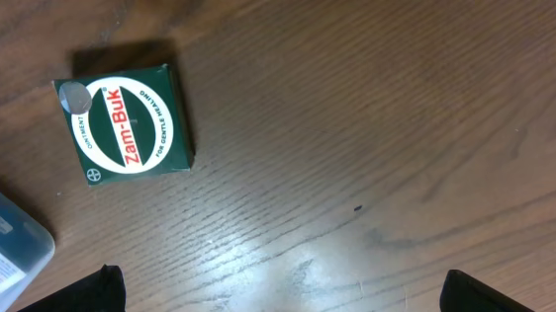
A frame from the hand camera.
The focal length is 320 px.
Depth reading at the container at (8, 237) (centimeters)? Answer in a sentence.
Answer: The distance from the camera to the container at (8, 237) comes out to 20.2 cm.
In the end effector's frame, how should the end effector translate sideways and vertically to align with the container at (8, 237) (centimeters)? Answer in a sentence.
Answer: It's 17.5 cm left and 4.8 cm down in the gripper's frame.
